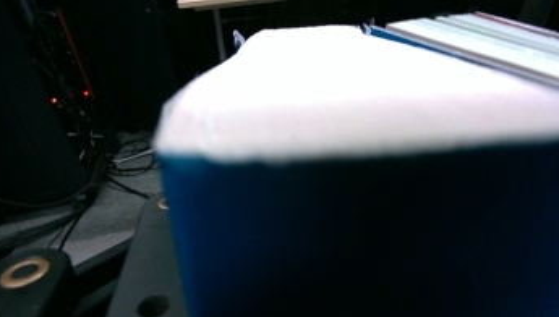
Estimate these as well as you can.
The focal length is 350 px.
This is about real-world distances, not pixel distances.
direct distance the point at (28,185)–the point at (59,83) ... 0.47 m
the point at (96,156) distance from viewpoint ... 1.54 m
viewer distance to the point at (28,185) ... 1.24 m
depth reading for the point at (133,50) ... 1.45 m
